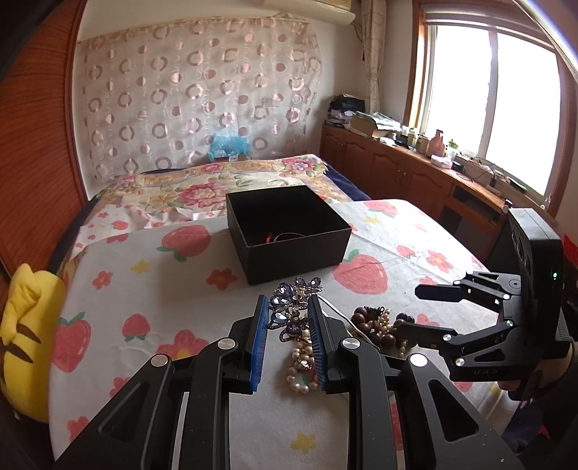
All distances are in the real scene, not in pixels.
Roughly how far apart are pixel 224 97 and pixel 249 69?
35.0 centimetres

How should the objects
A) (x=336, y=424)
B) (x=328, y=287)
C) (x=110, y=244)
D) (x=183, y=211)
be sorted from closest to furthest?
(x=336, y=424)
(x=328, y=287)
(x=110, y=244)
(x=183, y=211)

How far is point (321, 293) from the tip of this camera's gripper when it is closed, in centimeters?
12.3

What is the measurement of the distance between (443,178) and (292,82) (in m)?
1.56

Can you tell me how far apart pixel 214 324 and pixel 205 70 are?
205.1 centimetres

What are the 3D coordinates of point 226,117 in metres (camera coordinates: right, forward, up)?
(-0.567, 1.725, 1.170)

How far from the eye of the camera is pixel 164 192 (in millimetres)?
1024

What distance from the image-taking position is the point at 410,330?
159 millimetres

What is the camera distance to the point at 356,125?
1.68m

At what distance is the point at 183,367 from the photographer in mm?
66

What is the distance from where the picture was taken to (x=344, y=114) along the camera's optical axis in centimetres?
185.1

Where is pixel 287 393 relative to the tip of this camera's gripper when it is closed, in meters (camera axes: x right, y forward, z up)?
(0.000, 0.025, -0.087)

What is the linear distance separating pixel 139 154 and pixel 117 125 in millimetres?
373

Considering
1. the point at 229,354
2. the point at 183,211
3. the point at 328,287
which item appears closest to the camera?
the point at 229,354

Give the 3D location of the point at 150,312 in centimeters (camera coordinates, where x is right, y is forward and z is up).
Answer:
(-14.9, 20.0, -7.2)

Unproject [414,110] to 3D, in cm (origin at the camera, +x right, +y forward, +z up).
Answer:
(113.3, 148.9, 121.5)

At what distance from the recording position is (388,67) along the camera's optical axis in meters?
1.47

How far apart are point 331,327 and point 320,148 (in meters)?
2.42

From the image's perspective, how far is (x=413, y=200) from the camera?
132.7 centimetres

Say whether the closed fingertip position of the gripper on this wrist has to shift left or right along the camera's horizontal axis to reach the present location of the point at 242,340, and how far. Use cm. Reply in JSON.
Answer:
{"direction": "left", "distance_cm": 1.8}

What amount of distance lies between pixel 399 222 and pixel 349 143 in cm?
169.7

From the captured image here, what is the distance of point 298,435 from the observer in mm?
125

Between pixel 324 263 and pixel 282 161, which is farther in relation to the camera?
pixel 282 161

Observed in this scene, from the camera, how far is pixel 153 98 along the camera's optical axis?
131.3 cm

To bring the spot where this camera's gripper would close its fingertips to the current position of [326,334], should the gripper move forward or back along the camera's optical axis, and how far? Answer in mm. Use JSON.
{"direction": "back", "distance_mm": 47}

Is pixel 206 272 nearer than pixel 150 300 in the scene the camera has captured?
No

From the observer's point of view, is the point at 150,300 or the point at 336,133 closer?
the point at 150,300
